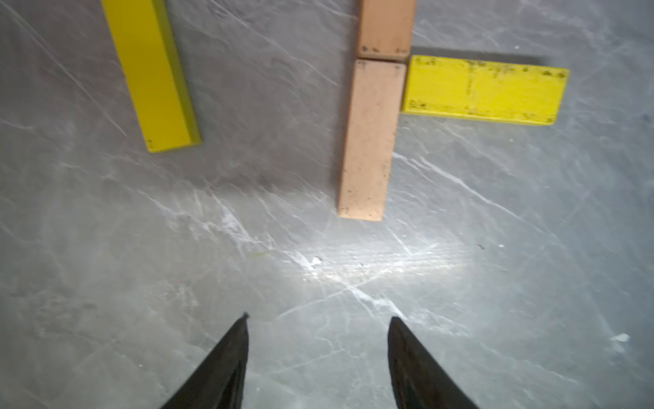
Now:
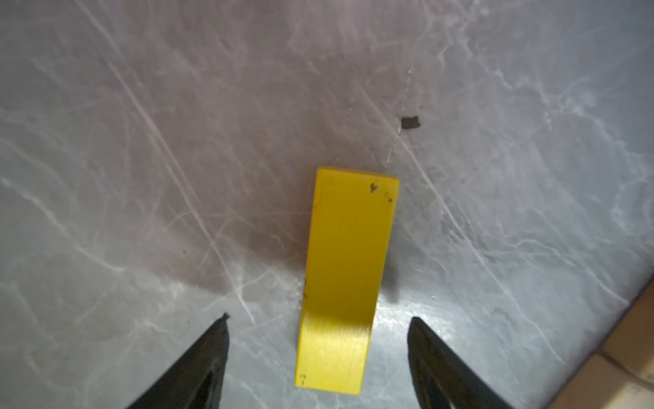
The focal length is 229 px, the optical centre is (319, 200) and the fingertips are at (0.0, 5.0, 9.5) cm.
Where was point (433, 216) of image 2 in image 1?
[200, 4]
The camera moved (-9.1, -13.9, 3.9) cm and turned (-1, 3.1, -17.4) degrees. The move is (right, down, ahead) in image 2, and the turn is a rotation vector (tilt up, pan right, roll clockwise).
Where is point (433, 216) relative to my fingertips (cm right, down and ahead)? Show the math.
Match in image 1: (200, 4)
Lens distortion: small
Without the rotation = (200, 4) rotated by (1, -3.1, 17.4) degrees = (250, -37)
Parallax in y = -37 - 216 = -253 px
Pixels from centre = -37 - 200 = -237 px
Depth = (focal length × move down - pixels from centre × move ahead) / parallax = (229 × (-13.9) - (-237) × 3.9) / (-253) = (-3183.1 - (-924.3)) / (-253) = -2258.8 / (-253) = 8.9 cm
Right of the camera = (x - centre x) × depth / focal length = (433 - 319) × 8.9 / 229 = 4.4 cm
Down from the camera = (y - centre y) × depth / focal length = (216 - 200) × 8.9 / 229 = 0.6 cm
Offset = (right, down, depth) - fingertips = (4.4, 0.6, 8.9) - (0.0, 5.0, 9.5) = (4.4, -4.4, -0.6) cm
If I closed now, would that point be between the fingertips? no
